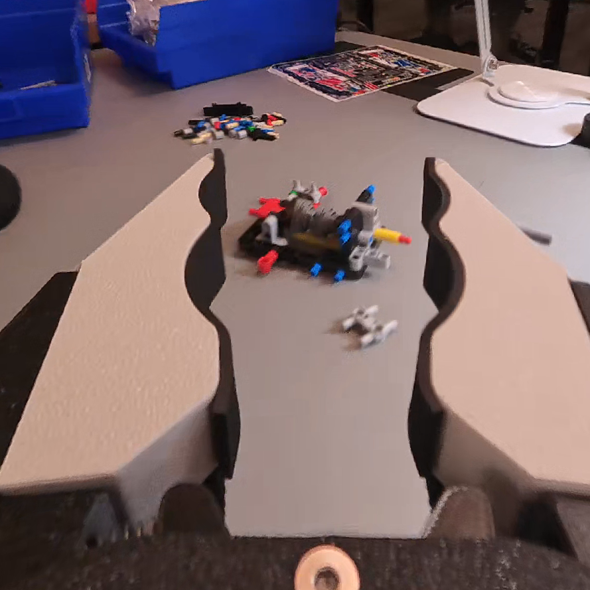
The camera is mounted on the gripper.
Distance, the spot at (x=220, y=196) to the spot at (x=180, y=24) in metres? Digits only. 0.573
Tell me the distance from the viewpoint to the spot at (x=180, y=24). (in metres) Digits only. 0.595
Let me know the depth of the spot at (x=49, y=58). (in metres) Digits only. 0.744
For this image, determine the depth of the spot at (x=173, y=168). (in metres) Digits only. 0.478
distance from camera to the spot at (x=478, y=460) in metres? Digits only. 0.071
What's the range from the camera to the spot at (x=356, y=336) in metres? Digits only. 0.303
